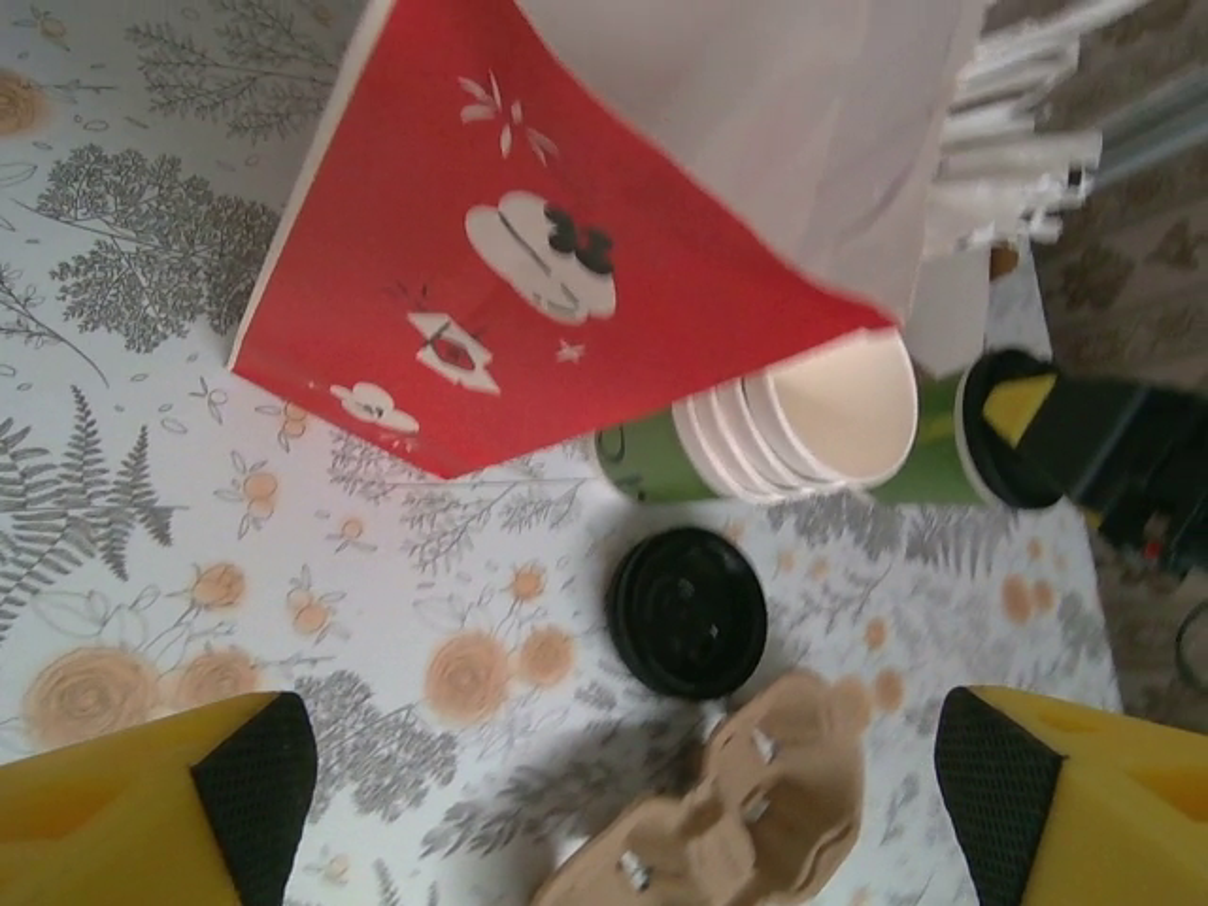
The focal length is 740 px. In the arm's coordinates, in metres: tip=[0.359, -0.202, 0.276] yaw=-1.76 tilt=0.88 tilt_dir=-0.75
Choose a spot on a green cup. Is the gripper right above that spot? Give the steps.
Green cup: at (644, 461)
Spot straight below the gripper: (286, 676)
Gap right in the image: about 0.142 m
Gap up in the image: about 0.097 m
Image right, in the arm's axes = (cos(yaw), sin(yaw)) = (cos(-1.76), sin(-1.76)) = (-0.188, -0.982)
Image up, in the arm's axes = (-sin(yaw), cos(yaw)) = (0.982, -0.188)
Move = gap right * image right + gap up * image up = 0.142 * (-0.188, -0.982) + 0.097 * (0.982, -0.188) = (0.069, -0.158) m
Target = tip + move = (0.359, -0.202) + (0.069, -0.158) = (0.428, -0.360) m
Length of the move = sqrt(0.069^2 + (-0.158)^2) = 0.172 m
Lined up (within 0.02 m)? 0.172 >= 0.02, so no
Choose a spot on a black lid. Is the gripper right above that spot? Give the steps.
Black lid: at (686, 595)
Spot straight below the gripper: (286, 676)
Gap right in the image: about 0.193 m
Gap up in the image: about 0.038 m
Image right, in the arm's axes = (cos(yaw), sin(yaw)) = (cos(-1.76), sin(-1.76)) = (-0.188, -0.982)
Image up, in the arm's axes = (-sin(yaw), cos(yaw)) = (0.982, -0.188)
Move = gap right * image right + gap up * image up = 0.193 * (-0.188, -0.982) + 0.038 * (0.982, -0.188) = (0.001, -0.197) m
Target = tip + move = (0.359, -0.202) + (0.001, -0.197) = (0.360, -0.399) m
Length of the move = sqrt(0.001^2 + (-0.197)^2) = 0.197 m
Lined up (within 0.02 m)? 0.197 >= 0.02, so no
